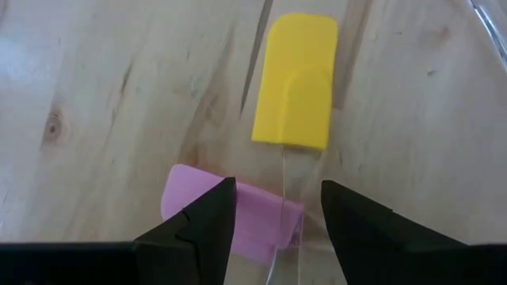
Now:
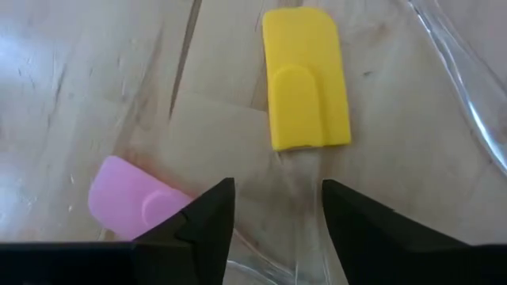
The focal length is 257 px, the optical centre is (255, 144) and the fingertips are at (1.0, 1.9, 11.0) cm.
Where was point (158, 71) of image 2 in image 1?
[229, 66]
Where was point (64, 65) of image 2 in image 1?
[131, 61]
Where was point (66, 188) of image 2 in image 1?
[132, 183]
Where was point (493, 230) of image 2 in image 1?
out of view
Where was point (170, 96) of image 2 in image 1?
[241, 91]
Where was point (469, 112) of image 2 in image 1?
out of view
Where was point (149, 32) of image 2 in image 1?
[220, 28]
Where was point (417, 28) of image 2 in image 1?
[479, 30]
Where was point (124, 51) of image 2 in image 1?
[194, 45]
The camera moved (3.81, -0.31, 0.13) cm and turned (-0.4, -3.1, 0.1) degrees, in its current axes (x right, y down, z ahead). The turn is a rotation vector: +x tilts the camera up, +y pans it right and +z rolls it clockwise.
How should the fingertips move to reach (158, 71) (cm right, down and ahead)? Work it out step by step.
In image 1: (229, 66)
Lens distortion: small
With the camera's turn undone = (229, 66) rotated by (0.4, 3.1, -0.1) degrees = (243, 64)
Shift in x = 243 - 158 = 85 px
Pixels from centre = 243 - 255 = -12 px
Depth = (focal length * move right - pixels from centre * move ahead) / shift = (257 * 3.81 - (-12) * 0.13) / 85 = (979.17 - (-1.56)) / 85 = 980.73 / 85 = 11.5 cm
Right of the camera = (x - centre x) * depth / focal length = (158 - 255) * 11.5 / 257 = -4.3 cm
Down from the camera = (y - centre y) * depth / focal length = (71 - 144) * 11.5 / 257 = -3.3 cm
Offset = (right, down, depth) - fingertips = (-4.3, -3.3, 11.5) - (1.0, 1.9, 11.0) = (-5.3, -5.2, 0.5) cm
Between the fingers? no
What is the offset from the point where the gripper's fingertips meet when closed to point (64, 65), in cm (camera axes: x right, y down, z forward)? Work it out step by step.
In image 1: (131, 61)
Lens distortion: small
With the camera's turn undone = (131, 61) rotated by (0.4, 3.1, -0.1) degrees = (147, 61)
Shift in x = 147 - 64 = 83 px
Pixels from centre = 147 - 255 = -108 px
Depth = (focal length * move right - pixels from centre * move ahead) / shift = (257 * 3.81 - (-108) * 0.13) / 83 = (979.17 - (-14.04)) / 83 = 993.21 / 83 = 12.0 cm
Right of the camera ~ -9.1 cm
Down from the camera ~ -3.8 cm
Offset = (right, down, depth) - fingertips = (-9.1, -3.8, 12.0) - (1.0, 1.9, 11.0) = (-10.1, -5.7, 1.0) cm
Between the fingers? no
